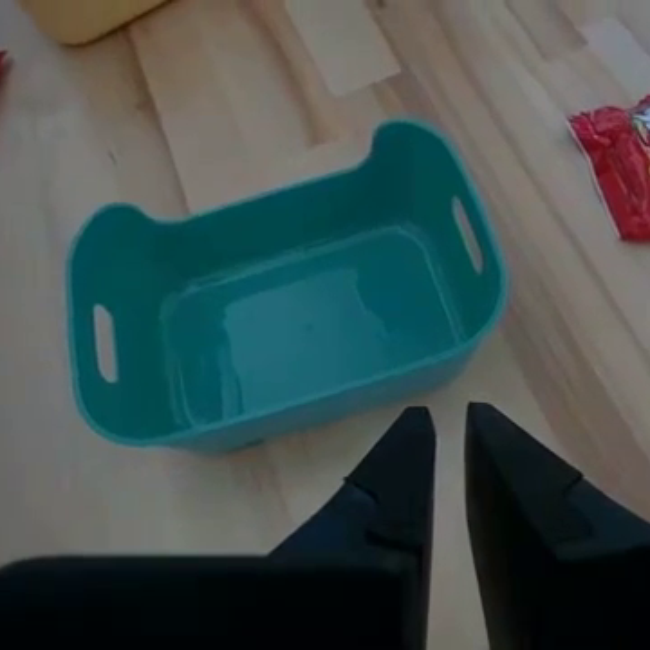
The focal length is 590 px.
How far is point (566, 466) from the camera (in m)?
0.078
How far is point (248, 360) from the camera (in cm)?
26.0
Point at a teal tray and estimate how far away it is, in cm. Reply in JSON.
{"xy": [284, 298], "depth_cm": 27.0}
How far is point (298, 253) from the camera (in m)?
0.276
